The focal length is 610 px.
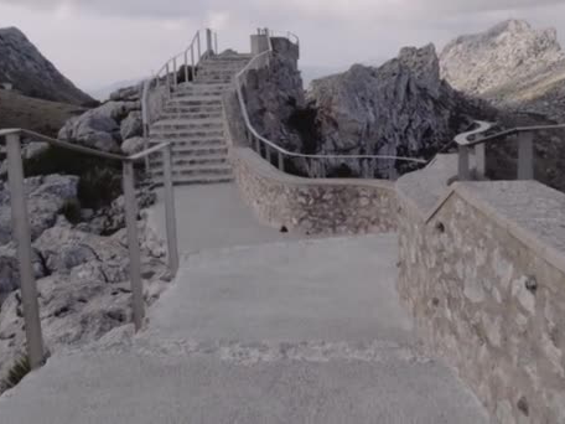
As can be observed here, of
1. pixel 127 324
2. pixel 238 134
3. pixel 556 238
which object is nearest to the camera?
pixel 556 238

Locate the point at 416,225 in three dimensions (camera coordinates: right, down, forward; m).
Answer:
(0.81, 0.08, 3.67)

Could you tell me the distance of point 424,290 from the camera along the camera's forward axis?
137 inches

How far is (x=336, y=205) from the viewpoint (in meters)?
8.58

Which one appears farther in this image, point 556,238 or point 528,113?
point 528,113

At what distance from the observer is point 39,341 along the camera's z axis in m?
2.79

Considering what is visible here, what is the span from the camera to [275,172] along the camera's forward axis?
9710 millimetres

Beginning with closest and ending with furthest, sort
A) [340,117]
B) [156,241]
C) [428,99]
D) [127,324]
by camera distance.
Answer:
[127,324] < [156,241] < [340,117] < [428,99]

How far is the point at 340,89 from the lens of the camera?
80.4 feet

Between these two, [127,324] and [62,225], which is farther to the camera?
[62,225]

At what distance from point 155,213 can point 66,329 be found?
5.22 metres

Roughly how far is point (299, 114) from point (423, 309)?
20950 mm

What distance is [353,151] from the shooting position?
23.8m

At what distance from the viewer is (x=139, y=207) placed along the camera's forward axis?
11.0 meters

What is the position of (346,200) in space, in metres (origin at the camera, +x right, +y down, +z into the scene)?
(0.89, -0.17, 8.52)

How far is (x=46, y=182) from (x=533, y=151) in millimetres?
10043

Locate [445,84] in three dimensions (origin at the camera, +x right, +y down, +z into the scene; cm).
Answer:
(942, -735, 3518)

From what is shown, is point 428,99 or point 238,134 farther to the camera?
point 428,99

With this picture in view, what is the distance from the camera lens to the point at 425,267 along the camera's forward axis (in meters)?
3.43

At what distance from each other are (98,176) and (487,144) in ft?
31.2

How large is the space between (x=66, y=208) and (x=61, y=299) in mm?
5321

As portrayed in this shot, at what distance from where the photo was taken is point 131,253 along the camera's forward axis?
3.63 meters

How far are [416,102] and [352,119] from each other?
6.66 m
